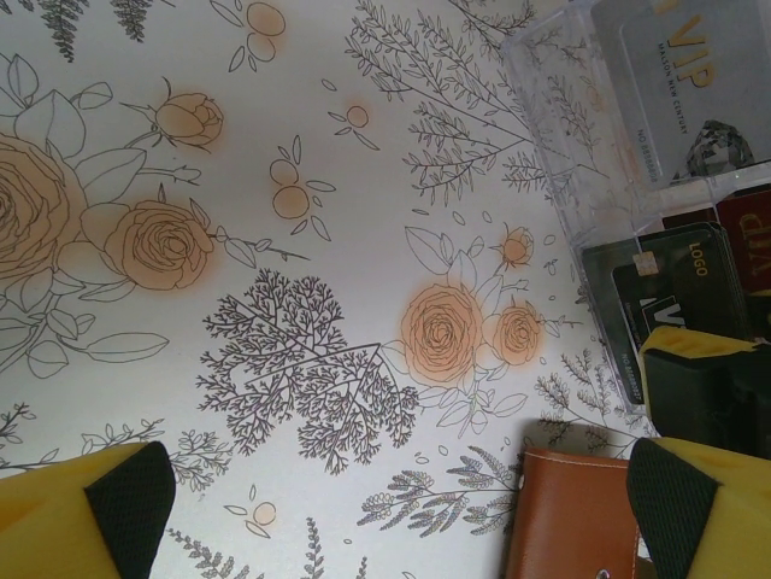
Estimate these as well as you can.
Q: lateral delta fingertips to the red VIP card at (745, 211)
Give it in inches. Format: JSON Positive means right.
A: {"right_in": 6.0}
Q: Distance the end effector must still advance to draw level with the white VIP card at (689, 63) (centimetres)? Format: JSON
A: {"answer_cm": 14.0}
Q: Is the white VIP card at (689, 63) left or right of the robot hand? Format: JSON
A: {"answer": "right"}
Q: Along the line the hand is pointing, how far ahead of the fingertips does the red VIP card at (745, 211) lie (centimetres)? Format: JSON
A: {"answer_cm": 12.9}
